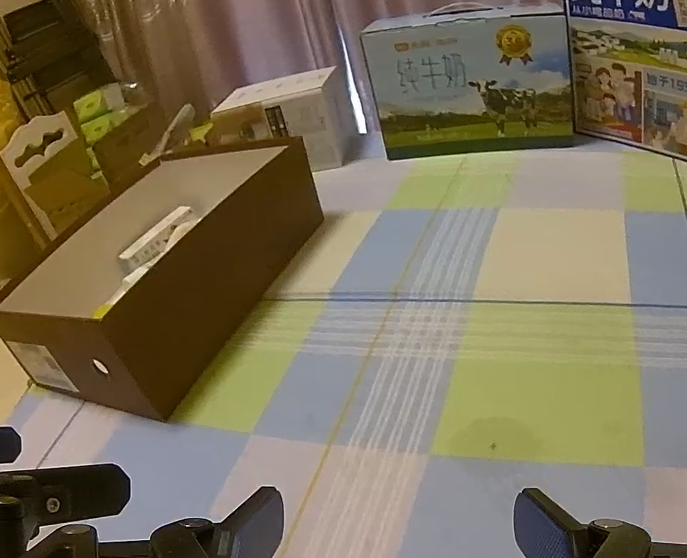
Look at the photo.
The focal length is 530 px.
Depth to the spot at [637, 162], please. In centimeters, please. Somewhere near 61 cm.
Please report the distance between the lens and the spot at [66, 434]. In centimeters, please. That's 45 cm.
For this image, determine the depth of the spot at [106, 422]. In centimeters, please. 45 cm or so.
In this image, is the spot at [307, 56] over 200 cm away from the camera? Nope
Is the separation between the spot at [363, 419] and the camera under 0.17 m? Nope
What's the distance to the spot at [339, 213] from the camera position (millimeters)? Its depth is about 668 mm.
